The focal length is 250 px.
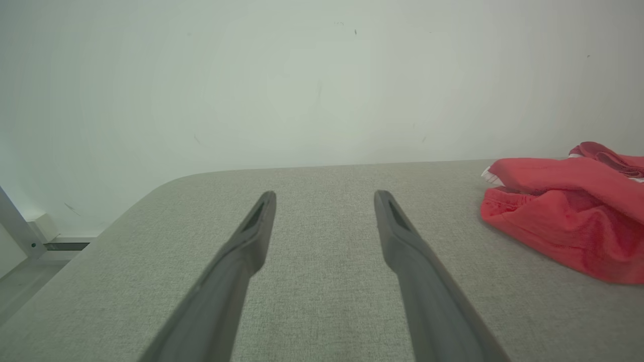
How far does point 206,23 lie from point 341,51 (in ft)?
0.966

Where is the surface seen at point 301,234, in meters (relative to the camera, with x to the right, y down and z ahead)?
(-0.024, 0.051, 0.292)

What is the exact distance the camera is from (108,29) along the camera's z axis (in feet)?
1.650

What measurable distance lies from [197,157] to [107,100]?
0.792ft

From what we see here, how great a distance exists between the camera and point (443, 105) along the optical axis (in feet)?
1.949

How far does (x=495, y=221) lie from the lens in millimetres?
274

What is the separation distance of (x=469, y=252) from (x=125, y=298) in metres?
0.354

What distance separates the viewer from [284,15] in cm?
50.5

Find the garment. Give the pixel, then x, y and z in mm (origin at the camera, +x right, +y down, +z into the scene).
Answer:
(563, 220), at (226, 27, 218)

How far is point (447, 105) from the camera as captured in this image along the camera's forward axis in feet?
1.946

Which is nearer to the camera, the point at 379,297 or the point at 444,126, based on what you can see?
the point at 379,297

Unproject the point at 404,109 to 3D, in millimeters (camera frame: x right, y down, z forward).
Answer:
(203, -203, 596)

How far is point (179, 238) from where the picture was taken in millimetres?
307

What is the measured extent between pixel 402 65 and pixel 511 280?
495mm

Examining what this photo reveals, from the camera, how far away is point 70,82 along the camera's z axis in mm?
546

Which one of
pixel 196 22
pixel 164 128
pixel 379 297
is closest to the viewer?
pixel 379 297

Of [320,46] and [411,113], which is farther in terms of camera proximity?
[411,113]

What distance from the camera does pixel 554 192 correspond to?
8.97 inches
